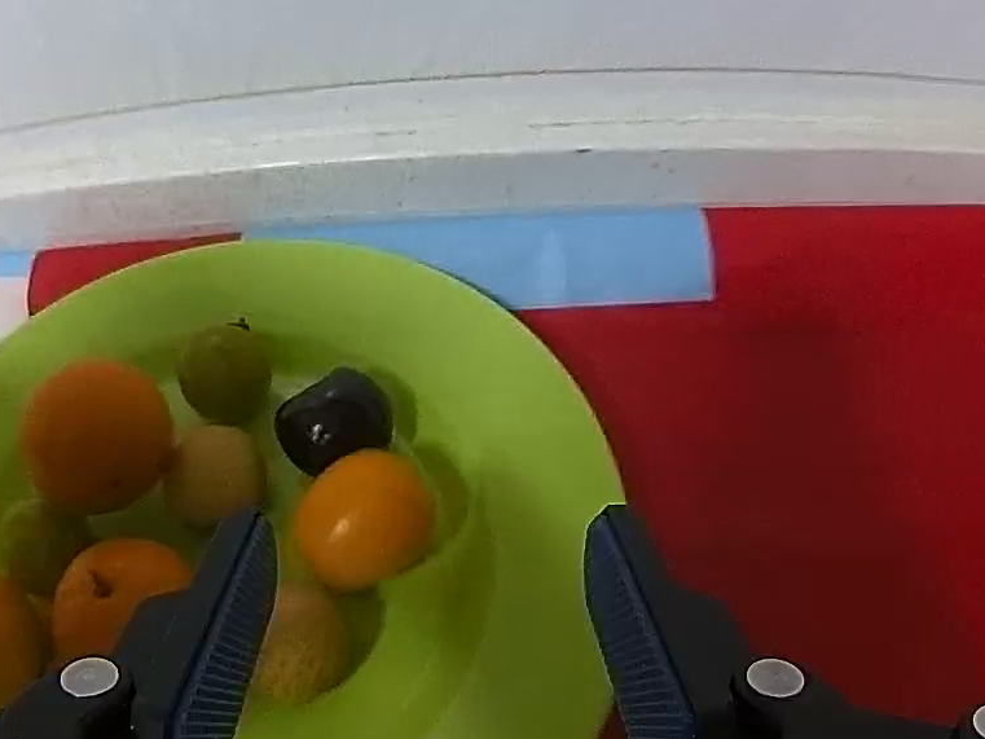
the plate depth estimate ... 15.2 centimetres
breadth of the small orange ... 3.6 centimetres
deeper object, the small orange vs the patterned mat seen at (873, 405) ... The patterned mat
Distance (the plate seen at (523, 716), the small orange seen at (364, 518)) ... 5.6 centimetres
